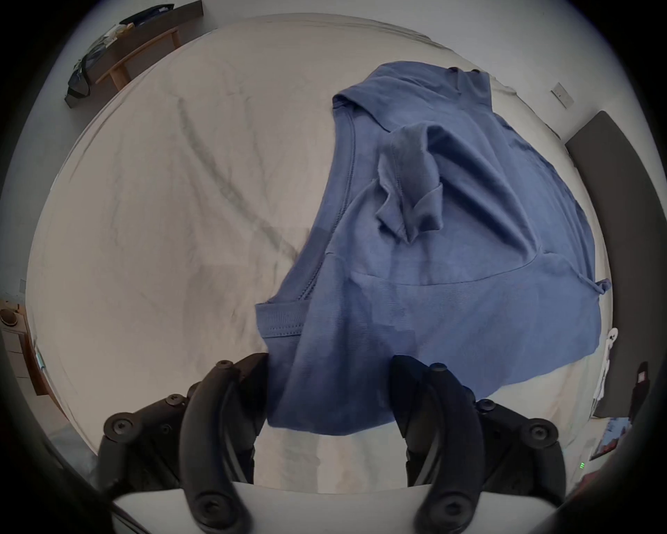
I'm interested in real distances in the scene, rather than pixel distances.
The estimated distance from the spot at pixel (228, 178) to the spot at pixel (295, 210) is 0.063 m.
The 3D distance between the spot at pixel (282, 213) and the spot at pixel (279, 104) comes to 0.140 m.
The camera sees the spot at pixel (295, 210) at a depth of 0.130 m.
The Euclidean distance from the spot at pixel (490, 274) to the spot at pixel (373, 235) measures 0.127 m.
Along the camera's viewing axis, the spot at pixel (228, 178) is 0.130 m out.
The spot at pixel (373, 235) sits 0.150 m from the camera.
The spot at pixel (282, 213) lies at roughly 0.128 m from the camera.
